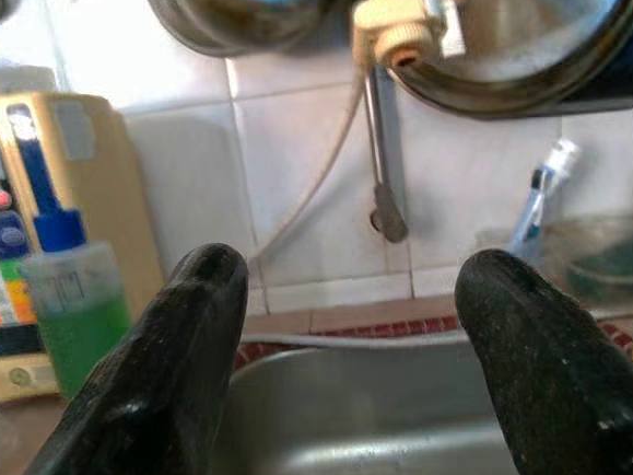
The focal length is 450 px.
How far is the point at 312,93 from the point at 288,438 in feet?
1.32

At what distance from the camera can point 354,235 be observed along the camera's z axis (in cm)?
55.9

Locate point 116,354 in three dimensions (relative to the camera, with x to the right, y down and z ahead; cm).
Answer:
(-3.0, 1.7, 6.6)

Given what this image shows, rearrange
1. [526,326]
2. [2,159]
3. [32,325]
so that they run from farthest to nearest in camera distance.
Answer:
1. [32,325]
2. [2,159]
3. [526,326]

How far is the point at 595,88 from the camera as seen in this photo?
1.554 feet

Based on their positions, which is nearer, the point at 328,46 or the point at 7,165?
the point at 7,165

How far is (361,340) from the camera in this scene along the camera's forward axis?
491 millimetres

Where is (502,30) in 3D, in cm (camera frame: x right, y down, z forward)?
(18.4, -20.5, 42.9)

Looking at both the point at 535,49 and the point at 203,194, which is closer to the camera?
the point at 535,49

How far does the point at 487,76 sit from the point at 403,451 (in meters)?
0.43

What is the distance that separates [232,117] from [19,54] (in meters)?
0.26

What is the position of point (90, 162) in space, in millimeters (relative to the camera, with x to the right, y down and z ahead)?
(-205, -68, 396)

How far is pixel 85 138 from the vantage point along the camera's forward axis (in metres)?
0.39

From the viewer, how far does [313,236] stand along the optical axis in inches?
22.06

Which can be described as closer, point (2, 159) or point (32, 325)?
point (2, 159)

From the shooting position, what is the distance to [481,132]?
0.53 m

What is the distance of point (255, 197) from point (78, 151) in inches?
8.49

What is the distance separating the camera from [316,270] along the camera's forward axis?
57.2 centimetres

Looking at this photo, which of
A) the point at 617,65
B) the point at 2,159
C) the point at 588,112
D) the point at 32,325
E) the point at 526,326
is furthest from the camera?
the point at 588,112

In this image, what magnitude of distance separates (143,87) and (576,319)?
54.9 centimetres

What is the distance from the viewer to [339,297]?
1.900 feet

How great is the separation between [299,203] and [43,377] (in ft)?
1.01

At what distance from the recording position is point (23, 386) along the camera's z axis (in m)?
0.41
